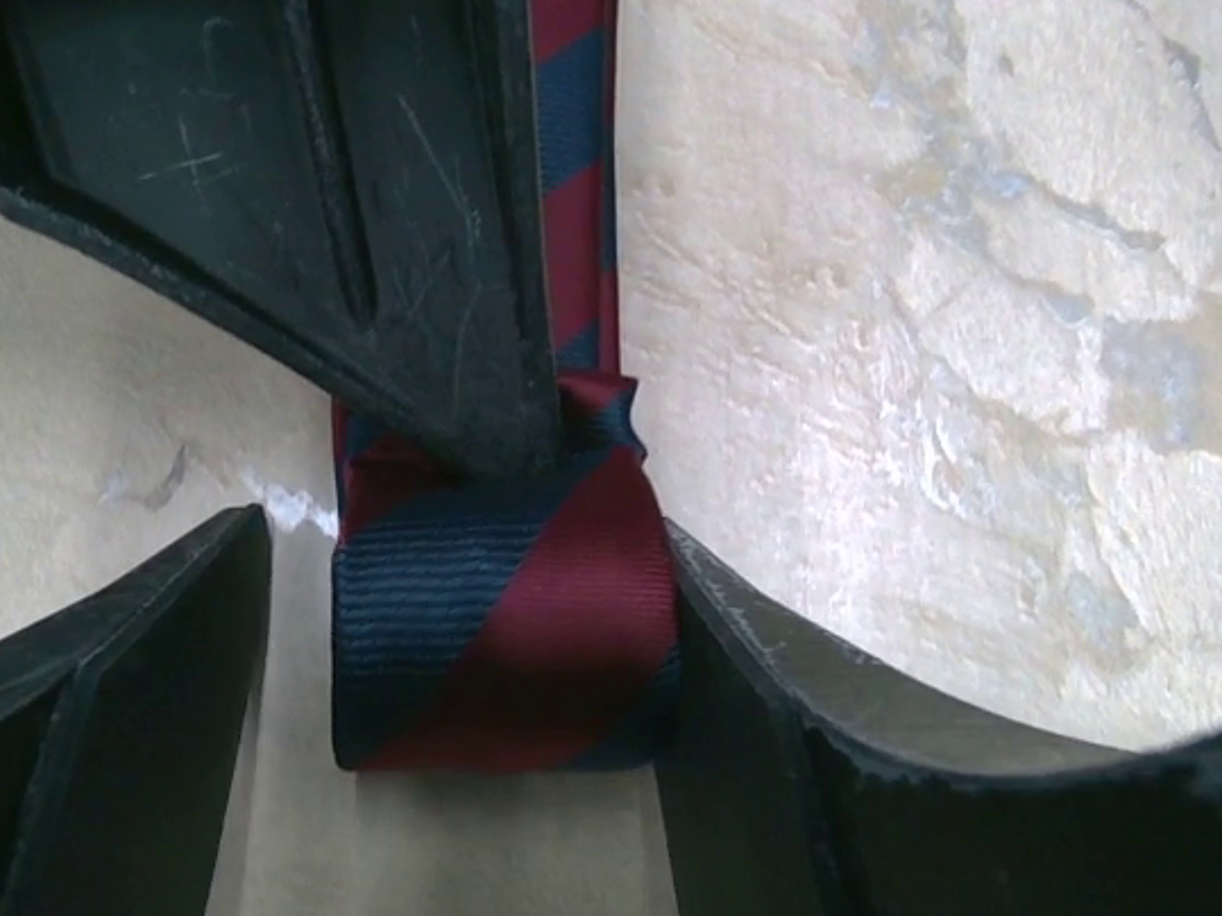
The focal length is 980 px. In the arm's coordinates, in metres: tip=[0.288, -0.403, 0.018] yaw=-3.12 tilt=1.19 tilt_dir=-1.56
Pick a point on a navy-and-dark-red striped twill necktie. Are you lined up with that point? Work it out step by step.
Navy-and-dark-red striped twill necktie: pixel (506, 581)
Spot straight below the gripper: (448, 545)
Offset right in the image ≈ 0.008 m
Offset up in the image ≈ -0.011 m
Image right, in the arm's axes = (cos(yaw), sin(yaw)) = (cos(-3.12), sin(-3.12)) = (-1.000, -0.022)
Image up, in the arm's axes = (-sin(yaw), cos(yaw)) = (0.022, -1.000)
Move = offset right × image right + offset up × image up = 0.008 × (-1.000, -0.022) + (-0.011) × (0.022, -1.000) = (-0.008, 0.011) m
Target = tip + move = (0.288, -0.403) + (-0.008, 0.011) = (0.280, -0.392) m
Distance to move = √((-0.008)² + 0.011²) = 0.014 m
Lined up (within 0.02 m)? 0.014 < 0.02, so yes
